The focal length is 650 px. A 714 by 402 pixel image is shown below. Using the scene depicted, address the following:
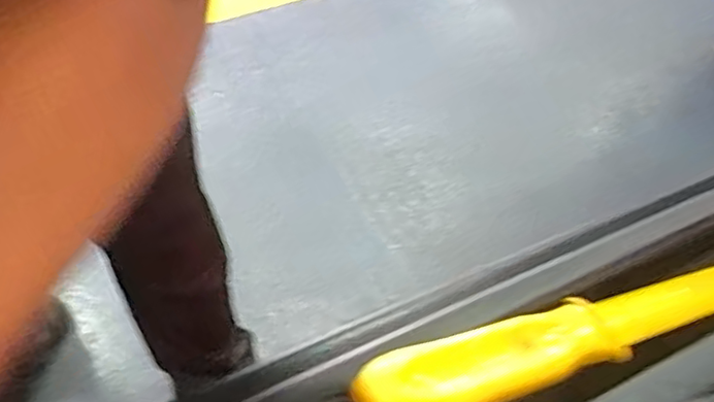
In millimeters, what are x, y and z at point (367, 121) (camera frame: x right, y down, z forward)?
(22, -169, 1369)

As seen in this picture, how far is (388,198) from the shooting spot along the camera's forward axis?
1.213 meters

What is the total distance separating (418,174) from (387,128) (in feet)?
0.556

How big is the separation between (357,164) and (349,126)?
0.337 ft

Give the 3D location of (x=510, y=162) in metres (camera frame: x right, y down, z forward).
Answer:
(0.342, -0.087, 1.465)

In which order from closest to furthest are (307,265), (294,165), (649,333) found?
(649,333), (307,265), (294,165)

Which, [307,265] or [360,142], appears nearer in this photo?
[307,265]

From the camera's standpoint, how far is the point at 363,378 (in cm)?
24.4

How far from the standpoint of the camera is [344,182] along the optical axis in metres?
1.245

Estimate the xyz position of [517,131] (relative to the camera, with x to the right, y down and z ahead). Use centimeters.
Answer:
(36.7, -16.0, 149.8)

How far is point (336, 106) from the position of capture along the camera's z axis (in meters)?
1.385

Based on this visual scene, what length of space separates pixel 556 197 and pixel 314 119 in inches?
21.30

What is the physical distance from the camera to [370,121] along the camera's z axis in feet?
4.500

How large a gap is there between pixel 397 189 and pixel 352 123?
203 mm

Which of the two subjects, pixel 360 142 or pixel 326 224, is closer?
pixel 326 224

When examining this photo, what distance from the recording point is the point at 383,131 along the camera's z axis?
4.408 ft

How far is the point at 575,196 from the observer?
4.598 ft

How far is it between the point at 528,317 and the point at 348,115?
111.2 cm

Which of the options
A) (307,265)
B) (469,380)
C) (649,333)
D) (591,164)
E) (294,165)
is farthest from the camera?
(591,164)

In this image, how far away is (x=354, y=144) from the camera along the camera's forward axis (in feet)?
4.289

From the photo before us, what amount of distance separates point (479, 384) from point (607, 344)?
2.40 inches

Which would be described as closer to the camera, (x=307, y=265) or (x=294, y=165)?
(x=307, y=265)

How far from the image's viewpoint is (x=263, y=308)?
105.1cm
